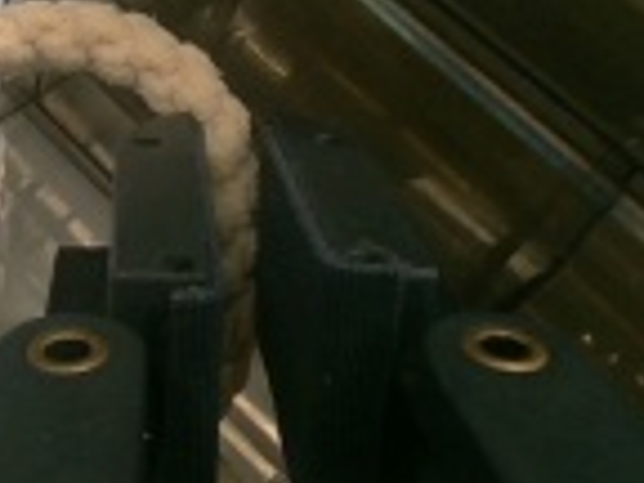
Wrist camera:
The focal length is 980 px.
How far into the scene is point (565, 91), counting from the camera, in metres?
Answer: Around 0.097 metres.
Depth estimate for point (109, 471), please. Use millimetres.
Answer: Around 55 millimetres.
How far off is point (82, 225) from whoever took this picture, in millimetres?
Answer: Around 146 millimetres.
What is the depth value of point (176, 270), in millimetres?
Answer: Around 71 millimetres.
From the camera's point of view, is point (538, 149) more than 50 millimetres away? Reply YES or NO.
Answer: YES.
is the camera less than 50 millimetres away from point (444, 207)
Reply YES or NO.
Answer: NO.
